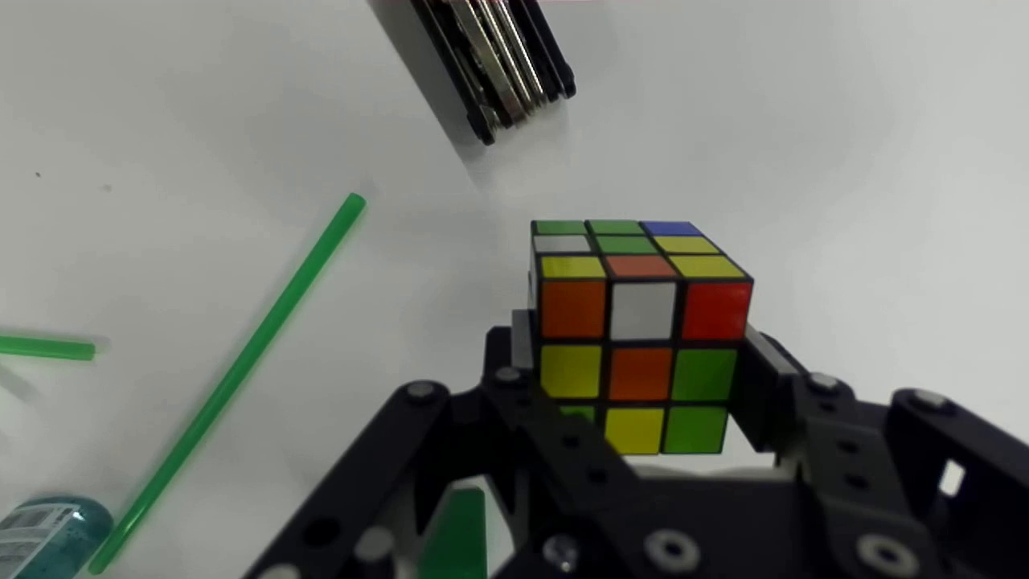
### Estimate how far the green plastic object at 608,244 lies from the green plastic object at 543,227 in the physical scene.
About 2.7 cm.

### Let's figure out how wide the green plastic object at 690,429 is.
About 1.7 cm.

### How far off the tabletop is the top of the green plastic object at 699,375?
About 12.0 cm.

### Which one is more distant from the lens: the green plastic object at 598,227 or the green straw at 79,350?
The green straw.

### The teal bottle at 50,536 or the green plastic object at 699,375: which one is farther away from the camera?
The teal bottle.

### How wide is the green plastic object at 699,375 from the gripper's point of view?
About 1.6 cm.

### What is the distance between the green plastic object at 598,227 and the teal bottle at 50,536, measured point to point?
About 29.4 cm.

